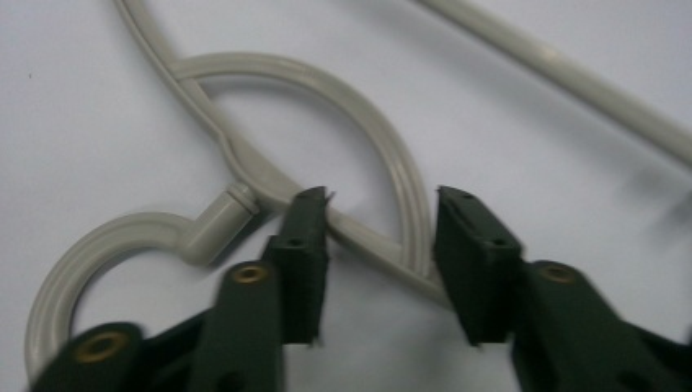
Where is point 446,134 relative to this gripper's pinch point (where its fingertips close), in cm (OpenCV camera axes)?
(2.7, -3.0, 1.7)

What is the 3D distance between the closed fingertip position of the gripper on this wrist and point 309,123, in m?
0.04

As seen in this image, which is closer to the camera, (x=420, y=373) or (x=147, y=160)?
(x=420, y=373)

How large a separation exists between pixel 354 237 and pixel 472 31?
0.351ft

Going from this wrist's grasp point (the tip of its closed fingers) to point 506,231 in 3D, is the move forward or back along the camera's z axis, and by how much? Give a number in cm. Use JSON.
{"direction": "back", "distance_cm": 3.9}

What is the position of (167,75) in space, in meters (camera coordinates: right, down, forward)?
(-0.065, -0.043, 0.127)

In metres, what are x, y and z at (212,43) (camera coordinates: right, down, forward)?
(-0.056, -0.064, 0.147)

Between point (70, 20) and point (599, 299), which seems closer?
point (599, 299)

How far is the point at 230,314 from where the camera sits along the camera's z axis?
5.9 centimetres

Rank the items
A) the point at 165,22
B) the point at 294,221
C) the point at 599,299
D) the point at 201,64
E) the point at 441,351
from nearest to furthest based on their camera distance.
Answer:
the point at 599,299, the point at 294,221, the point at 441,351, the point at 201,64, the point at 165,22

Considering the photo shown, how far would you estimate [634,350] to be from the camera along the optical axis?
0.05 meters

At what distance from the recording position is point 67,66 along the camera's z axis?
0.14m

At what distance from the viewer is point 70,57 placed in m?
0.15

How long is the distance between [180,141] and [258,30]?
6.1 cm

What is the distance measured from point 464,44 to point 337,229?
0.10 m

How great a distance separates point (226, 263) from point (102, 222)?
5.0 cm

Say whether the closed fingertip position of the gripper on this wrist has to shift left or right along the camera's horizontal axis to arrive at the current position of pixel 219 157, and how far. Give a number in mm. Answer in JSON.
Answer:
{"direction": "left", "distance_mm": 50}

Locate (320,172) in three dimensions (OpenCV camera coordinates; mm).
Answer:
(-8, -8, 112)

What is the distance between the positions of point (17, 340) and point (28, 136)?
82 millimetres

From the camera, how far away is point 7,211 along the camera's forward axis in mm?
124

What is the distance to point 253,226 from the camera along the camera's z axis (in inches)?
4.13

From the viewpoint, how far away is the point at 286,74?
122 millimetres

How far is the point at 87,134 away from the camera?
0.13m

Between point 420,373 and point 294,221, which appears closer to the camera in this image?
point 294,221

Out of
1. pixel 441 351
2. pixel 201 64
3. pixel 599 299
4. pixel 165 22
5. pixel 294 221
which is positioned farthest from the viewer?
pixel 165 22

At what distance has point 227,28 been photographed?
150mm
